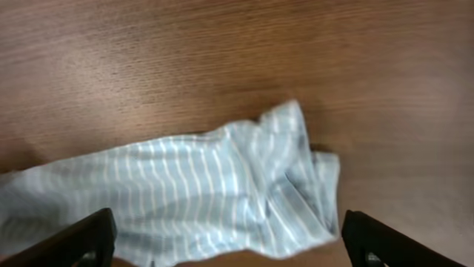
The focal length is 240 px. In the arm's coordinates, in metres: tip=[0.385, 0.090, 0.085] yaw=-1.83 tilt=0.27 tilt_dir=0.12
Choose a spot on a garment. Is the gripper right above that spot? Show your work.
Garment: at (215, 193)
Going straight down, the gripper lands at: (246, 160)
Error right in the image ≈ -0.026 m
Error up in the image ≈ -0.032 m
Image right, in the arm's axes = (cos(yaw), sin(yaw)) = (cos(-1.83), sin(-1.83)) = (-0.256, -0.967)
Image up, in the arm's axes = (-sin(yaw), cos(yaw)) = (0.967, -0.256)
Move = error right × image right + error up × image up = -0.026 × (-0.256, -0.967) + (-0.032) × (0.967, -0.256) = (-0.024, 0.033) m
New position = tip + move = (0.385, 0.090) + (-0.024, 0.033) = (0.361, 0.123) m
Length of the move = √((-0.024)² + 0.033²) = 0.041 m
Lined up (within 0.02 m)? 0.041 ≥ 0.02, so no
